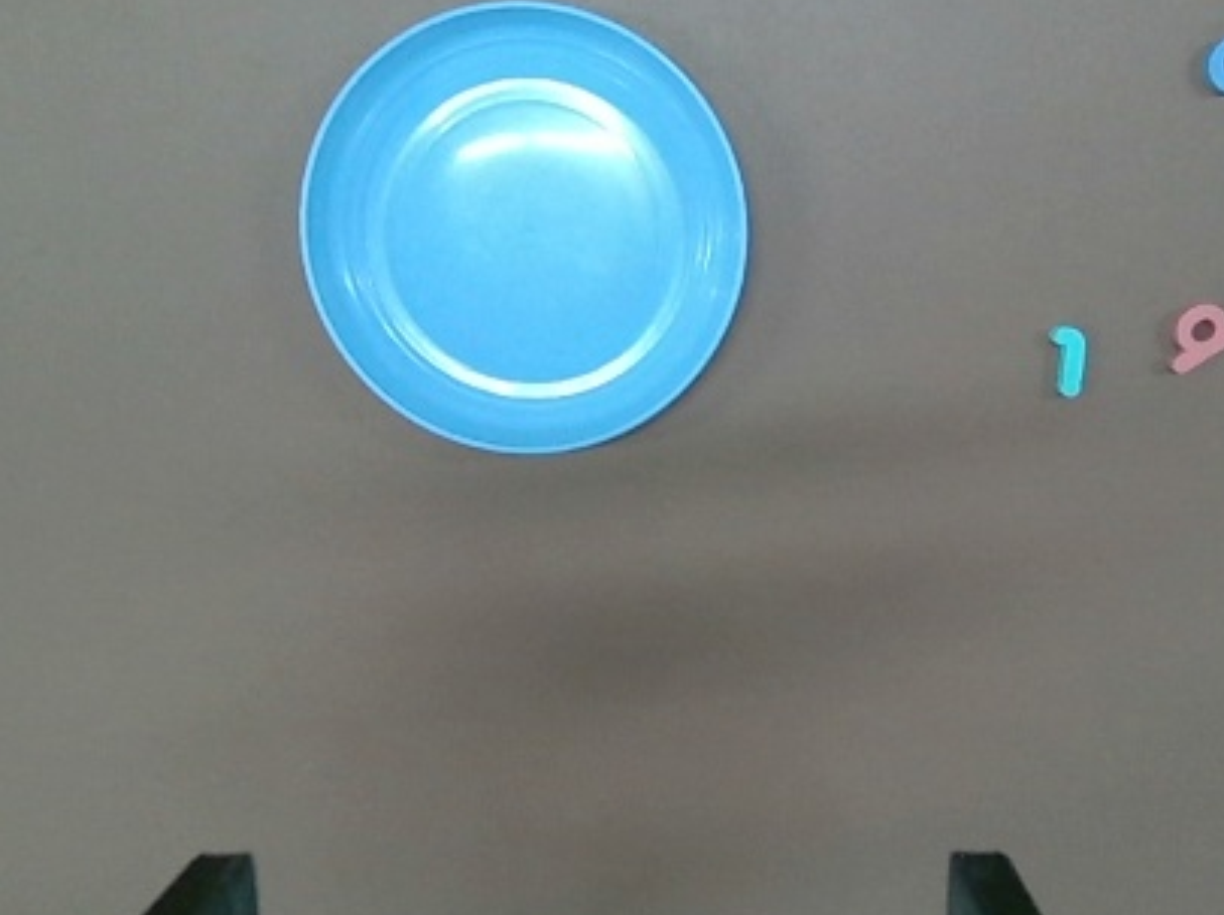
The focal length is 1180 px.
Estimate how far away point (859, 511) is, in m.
0.566
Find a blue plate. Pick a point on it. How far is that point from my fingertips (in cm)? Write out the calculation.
Where the fingertips would meet: pixel (606, 878), depth ~ 16.4 cm
Blue plate: pixel (527, 234), depth ~ 53.4 cm
Forward = object depth - fingertip depth = 53.4 - 16.4 = 37.0 cm
Right of the fingertips ~ -5.9 cm
Down from the fingertips ~ -15.4 cm
Distance = sqrt(forward**2 + right**2 + down**2) = sqrt(37.0**2 + (-5.9)**2 + (-15.4)**2) = 40.5 cm
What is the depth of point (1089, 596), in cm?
57.5
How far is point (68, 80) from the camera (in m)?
0.526
